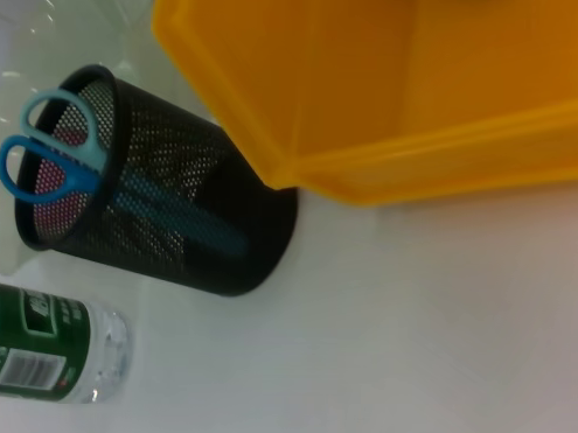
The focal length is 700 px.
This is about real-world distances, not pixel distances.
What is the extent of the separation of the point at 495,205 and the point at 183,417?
19.0cm

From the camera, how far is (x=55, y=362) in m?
0.370

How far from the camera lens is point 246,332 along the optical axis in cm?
33.9

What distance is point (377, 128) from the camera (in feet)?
0.951

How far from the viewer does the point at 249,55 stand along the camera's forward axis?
24.8 cm

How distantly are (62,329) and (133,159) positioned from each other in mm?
142

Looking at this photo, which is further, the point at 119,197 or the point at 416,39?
the point at 416,39

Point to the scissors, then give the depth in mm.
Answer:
[64,154], 334 mm

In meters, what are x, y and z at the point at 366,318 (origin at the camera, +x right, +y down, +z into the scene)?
(0.032, 0.042, 0.290)

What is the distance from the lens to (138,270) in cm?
31.9

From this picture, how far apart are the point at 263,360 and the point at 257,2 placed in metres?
0.159

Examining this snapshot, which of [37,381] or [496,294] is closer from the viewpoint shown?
[496,294]

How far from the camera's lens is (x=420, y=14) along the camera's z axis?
1.023ft

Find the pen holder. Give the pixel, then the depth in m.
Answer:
(171,214), 0.295 m

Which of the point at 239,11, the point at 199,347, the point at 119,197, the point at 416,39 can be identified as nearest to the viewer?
the point at 239,11

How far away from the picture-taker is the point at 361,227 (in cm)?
30.7

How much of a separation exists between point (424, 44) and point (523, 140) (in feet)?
0.385

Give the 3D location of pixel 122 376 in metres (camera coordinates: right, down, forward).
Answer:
(-0.096, 0.092, 0.403)

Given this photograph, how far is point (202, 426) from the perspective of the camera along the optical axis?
342 mm
